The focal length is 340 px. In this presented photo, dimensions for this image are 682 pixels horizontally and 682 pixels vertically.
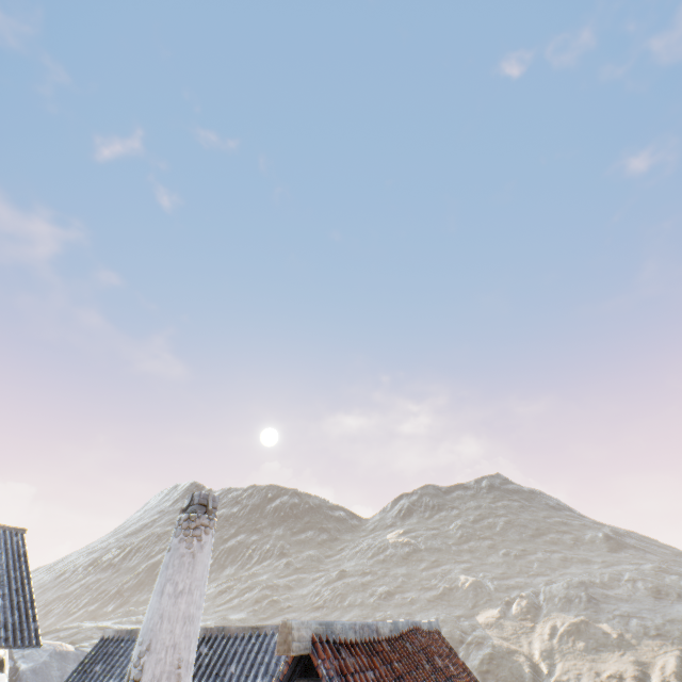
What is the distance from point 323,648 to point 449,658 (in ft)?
20.7

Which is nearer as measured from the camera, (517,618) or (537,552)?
(517,618)

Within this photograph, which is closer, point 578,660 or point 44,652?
point 44,652

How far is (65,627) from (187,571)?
204 feet

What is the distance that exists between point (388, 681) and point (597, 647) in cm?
4648

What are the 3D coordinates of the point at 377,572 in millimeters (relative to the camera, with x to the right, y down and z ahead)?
(6863, 43266, 63656)

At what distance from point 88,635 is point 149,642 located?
56609 millimetres

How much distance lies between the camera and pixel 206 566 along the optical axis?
239 inches

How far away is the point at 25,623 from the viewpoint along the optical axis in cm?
920

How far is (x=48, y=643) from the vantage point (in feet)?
86.9

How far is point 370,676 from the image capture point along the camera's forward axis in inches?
192

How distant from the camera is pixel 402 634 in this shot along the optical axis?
7105mm

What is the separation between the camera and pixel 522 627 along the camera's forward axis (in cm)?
4069

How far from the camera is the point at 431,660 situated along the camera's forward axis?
23.8 feet

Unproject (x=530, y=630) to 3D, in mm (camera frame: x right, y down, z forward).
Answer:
(22066, 33752, 39781)

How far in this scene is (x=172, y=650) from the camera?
5.14 metres

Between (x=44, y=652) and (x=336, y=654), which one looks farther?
(x=44, y=652)

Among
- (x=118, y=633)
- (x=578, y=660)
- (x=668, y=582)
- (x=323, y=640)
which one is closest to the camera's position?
(x=323, y=640)

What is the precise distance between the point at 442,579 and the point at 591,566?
25.5 meters

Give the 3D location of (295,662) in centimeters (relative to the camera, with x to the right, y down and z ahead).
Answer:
(-58, 414, 440)

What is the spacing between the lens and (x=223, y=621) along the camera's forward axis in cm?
4834

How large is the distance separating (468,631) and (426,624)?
4421 cm

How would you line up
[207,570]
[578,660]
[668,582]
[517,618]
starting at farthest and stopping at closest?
[668,582], [517,618], [578,660], [207,570]
